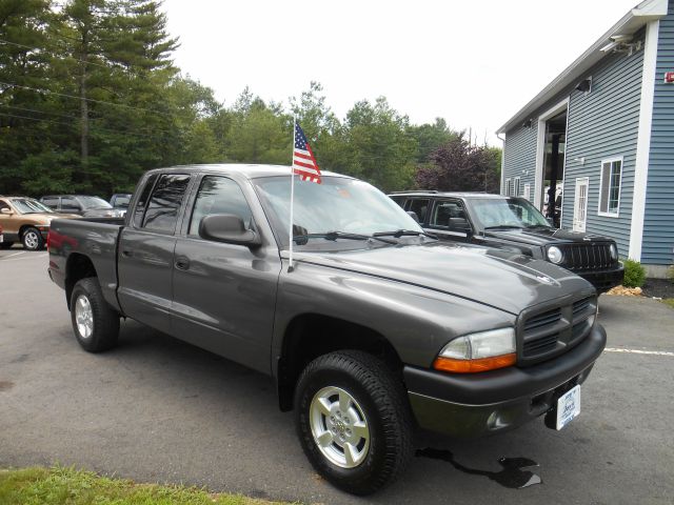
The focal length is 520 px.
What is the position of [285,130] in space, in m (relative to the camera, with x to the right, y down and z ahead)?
(-5.94, -14.14, 61.00)

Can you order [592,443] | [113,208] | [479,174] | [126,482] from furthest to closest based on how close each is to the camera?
1. [479,174]
2. [113,208]
3. [592,443]
4. [126,482]

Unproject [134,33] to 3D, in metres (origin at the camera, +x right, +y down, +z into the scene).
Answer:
(-13.43, -14.54, 34.75)

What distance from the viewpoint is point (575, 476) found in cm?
310

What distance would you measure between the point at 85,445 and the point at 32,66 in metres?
32.5

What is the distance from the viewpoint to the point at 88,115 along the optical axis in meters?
33.4

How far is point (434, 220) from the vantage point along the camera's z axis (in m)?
8.17

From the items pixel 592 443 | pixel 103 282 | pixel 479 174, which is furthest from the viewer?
pixel 479 174

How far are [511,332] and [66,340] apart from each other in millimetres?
5039

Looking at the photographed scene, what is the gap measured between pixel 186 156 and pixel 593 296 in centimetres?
4043

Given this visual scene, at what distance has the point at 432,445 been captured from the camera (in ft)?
11.4

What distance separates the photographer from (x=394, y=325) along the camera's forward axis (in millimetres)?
2580

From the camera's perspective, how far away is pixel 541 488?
9.72 ft

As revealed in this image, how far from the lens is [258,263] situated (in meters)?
3.35

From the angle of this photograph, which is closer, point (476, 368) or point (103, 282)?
point (476, 368)

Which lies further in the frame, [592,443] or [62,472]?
[592,443]

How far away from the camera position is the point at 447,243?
3924 mm

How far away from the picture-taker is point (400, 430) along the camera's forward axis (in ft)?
8.55

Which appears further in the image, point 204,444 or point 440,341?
point 204,444

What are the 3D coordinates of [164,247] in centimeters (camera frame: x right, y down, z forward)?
(-136, -4, 414)

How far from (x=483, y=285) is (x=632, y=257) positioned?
31.9ft

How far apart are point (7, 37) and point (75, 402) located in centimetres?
2998

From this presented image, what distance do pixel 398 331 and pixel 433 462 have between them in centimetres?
117
